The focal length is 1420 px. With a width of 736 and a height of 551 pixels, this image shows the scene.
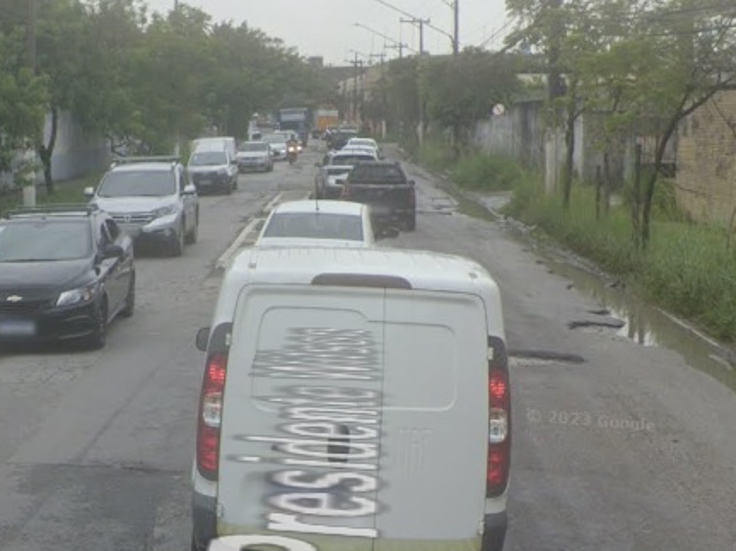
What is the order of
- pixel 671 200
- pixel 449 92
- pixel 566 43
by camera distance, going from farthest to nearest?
pixel 449 92
pixel 671 200
pixel 566 43

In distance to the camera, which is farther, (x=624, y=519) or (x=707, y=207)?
(x=707, y=207)

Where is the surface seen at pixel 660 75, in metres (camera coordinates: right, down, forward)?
(4.37, -2.99, 21.44)

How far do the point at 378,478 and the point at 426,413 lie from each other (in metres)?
0.37

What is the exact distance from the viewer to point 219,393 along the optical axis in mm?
6665

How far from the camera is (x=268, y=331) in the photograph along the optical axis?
6.57 metres

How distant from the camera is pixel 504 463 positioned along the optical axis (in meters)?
6.74

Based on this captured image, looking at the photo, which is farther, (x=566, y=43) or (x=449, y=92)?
(x=449, y=92)

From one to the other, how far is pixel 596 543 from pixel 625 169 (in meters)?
28.8

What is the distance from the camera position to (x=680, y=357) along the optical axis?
1614 centimetres

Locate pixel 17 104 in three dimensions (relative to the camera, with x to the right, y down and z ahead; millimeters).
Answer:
(-7468, -3643, 30130)

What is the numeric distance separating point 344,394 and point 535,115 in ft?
143

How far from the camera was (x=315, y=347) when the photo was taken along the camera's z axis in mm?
6553

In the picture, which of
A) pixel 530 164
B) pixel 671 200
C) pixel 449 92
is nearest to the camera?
pixel 671 200

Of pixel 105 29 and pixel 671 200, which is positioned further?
pixel 105 29

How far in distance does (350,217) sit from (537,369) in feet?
13.6

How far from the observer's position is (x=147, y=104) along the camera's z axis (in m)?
47.4

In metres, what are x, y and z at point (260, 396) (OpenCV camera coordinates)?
(-0.50, 0.56, 6.57)

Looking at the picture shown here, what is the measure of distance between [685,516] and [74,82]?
3302cm

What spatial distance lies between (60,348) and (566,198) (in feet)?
58.4

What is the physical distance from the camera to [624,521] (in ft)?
30.0

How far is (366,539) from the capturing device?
21.5 ft

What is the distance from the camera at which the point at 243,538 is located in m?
6.63
